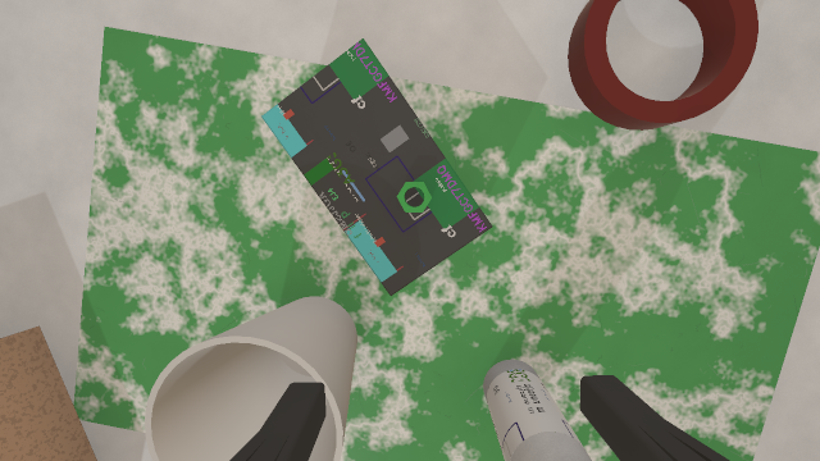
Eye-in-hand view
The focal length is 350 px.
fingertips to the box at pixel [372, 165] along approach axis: 3.9 in
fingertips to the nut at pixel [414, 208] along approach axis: 3.6 in
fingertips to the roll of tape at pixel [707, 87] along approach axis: 5.0 in
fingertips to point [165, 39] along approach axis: 6.4 in
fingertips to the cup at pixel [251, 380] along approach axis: 4.9 in
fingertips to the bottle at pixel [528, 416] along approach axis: 3.6 in
